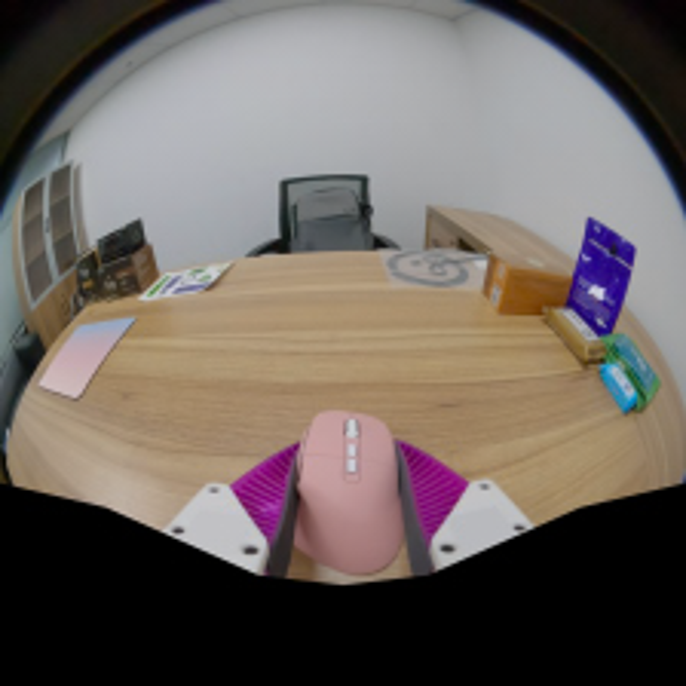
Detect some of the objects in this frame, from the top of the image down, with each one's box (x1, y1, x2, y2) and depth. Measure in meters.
1. black office chair: [245, 175, 398, 257]; 1.040 m
2. brown cardboard box: [98, 245, 159, 297]; 0.449 m
3. brown cardboard box: [484, 251, 573, 315]; 0.325 m

